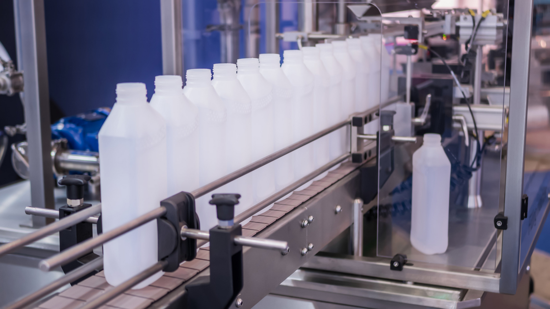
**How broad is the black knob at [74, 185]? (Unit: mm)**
Best guess: 43 millimetres.

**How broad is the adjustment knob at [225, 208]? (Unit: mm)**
Best guess: 39 millimetres.

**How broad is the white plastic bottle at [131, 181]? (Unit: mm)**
Best guess: 78 millimetres.

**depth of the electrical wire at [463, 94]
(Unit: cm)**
About 161.0 centimetres.

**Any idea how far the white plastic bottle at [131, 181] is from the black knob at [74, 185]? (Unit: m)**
Estimated: 0.137 metres.

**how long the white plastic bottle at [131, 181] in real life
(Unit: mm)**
That's around 248 millimetres.

